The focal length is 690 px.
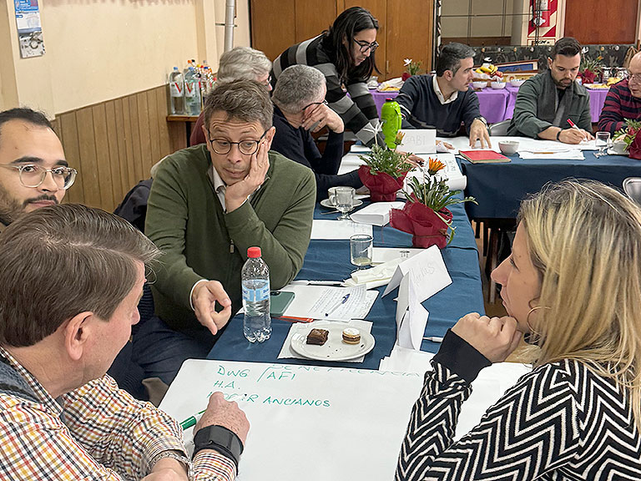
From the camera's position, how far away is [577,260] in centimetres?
109

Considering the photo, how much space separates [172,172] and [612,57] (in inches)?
304

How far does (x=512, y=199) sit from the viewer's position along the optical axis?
157 inches

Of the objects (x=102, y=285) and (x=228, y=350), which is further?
(x=228, y=350)

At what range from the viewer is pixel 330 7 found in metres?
8.05

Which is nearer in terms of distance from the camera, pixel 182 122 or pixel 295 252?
pixel 295 252

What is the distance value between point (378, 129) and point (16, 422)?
12.1 feet

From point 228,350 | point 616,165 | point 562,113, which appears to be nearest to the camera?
point 228,350

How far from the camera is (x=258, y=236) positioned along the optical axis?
208 centimetres

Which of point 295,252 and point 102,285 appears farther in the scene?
point 295,252

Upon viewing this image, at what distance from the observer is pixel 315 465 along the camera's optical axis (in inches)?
49.1

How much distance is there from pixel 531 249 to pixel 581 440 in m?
0.32

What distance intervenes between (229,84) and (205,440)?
1.30 meters

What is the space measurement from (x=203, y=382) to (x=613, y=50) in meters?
8.33

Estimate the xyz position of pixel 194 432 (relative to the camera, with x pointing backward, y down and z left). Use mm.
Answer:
(-1287, 360, 235)

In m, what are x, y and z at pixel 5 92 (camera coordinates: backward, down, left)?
(-3.34, -0.72, 1.53)

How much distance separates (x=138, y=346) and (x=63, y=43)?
2.42 m

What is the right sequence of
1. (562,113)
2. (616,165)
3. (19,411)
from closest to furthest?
(19,411)
(616,165)
(562,113)

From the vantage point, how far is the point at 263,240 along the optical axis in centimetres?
208

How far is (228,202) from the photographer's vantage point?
210cm

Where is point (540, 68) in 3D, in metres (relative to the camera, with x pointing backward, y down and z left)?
(-8.35, -2.09, -2.67)

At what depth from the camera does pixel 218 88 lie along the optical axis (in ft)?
7.32

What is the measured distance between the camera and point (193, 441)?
1.33m
